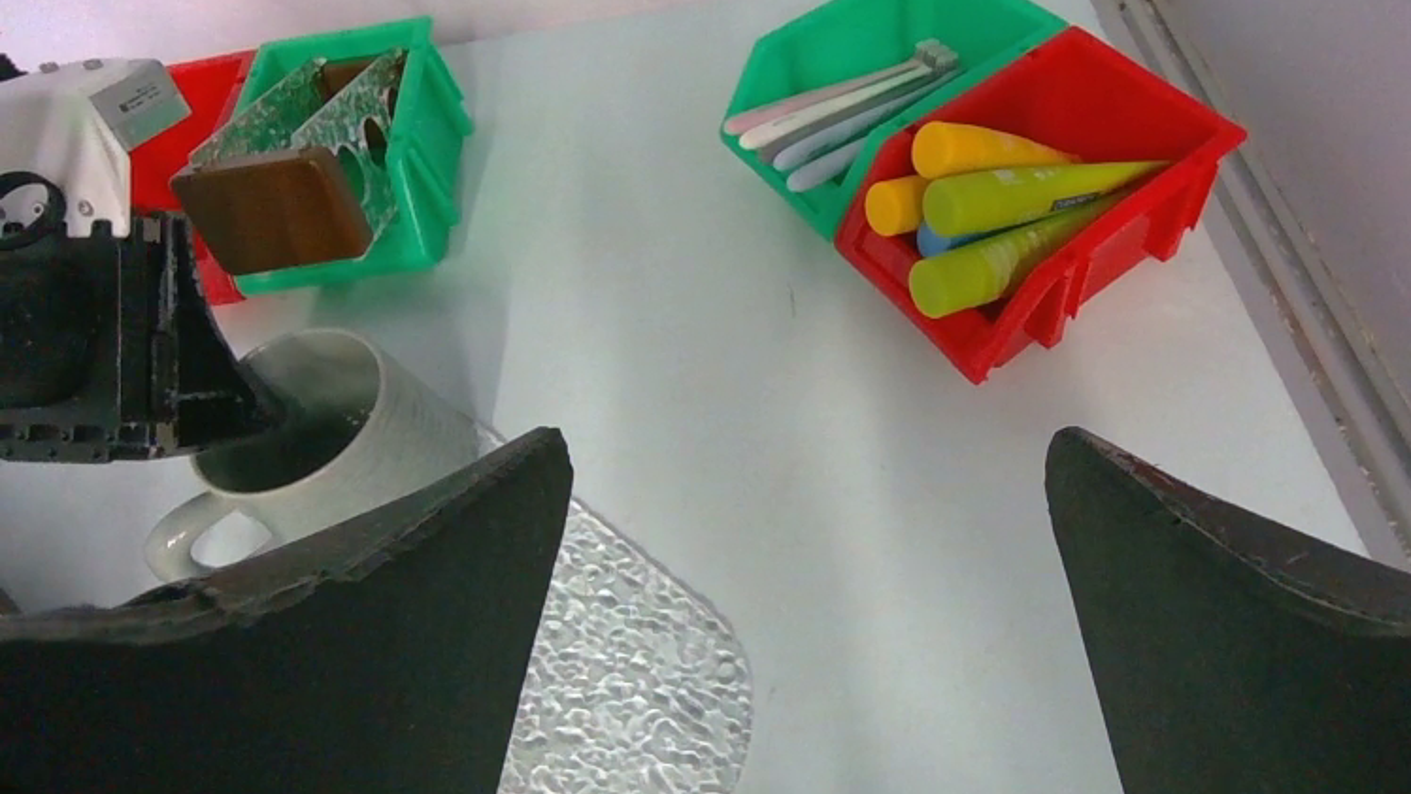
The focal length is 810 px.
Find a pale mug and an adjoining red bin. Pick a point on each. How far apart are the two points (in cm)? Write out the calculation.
Pale mug: at (374, 440), depth ~ 35.8 cm
Adjoining red bin: at (1068, 97), depth ~ 46.2 cm
Difference across the image ~ 38.8 cm
Depth difference = 46.2 - 35.8 = 10.4 cm
Total distance = sqrt(difference across the image**2 + depth difference**2) = sqrt(38.8**2 + 10.4**2) = 40.2 cm
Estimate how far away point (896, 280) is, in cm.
43.0
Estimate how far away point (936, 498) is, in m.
0.400
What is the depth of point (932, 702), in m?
0.349
